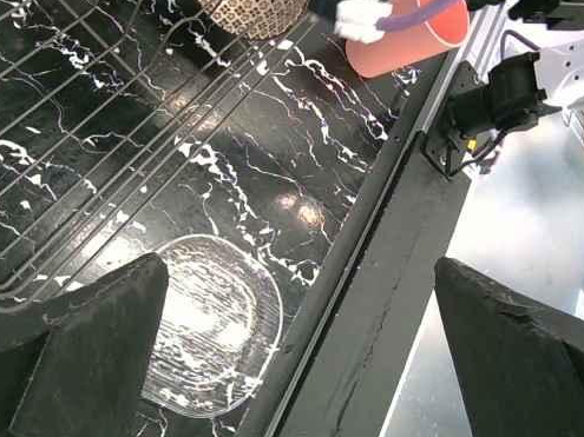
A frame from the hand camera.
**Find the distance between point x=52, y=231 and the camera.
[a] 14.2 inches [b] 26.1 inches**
[a] 14.2 inches

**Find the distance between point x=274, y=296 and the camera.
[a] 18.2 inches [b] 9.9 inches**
[a] 18.2 inches

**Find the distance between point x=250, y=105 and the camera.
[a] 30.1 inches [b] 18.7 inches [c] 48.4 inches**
[b] 18.7 inches

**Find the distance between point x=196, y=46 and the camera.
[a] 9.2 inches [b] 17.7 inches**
[b] 17.7 inches

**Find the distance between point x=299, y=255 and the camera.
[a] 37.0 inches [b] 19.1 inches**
[b] 19.1 inches

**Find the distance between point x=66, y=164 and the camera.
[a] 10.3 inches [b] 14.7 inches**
[b] 14.7 inches

